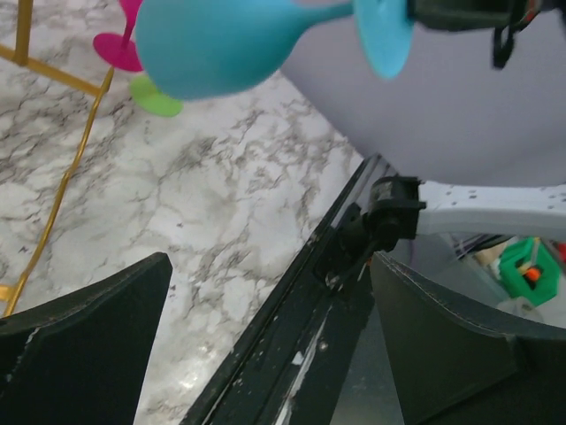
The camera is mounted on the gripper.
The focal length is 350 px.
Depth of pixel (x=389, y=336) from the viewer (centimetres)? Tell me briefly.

Pixel (x=389, y=336) sits 12.3 centimetres from the camera.

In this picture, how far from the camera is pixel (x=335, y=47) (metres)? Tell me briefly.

Pixel (x=335, y=47) lies at roughly 0.706 metres from the camera.

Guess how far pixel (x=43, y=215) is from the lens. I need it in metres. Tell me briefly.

The range from the camera to pixel (x=43, y=215) is 0.333 metres.

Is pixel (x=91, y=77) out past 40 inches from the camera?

No

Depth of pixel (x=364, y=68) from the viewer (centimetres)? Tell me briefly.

Pixel (x=364, y=68) sits 70.5 centimetres from the camera.

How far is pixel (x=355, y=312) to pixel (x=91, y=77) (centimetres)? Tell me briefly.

Pixel (x=91, y=77) lies at a distance from pixel (x=355, y=312) of about 48.3 centimetres.

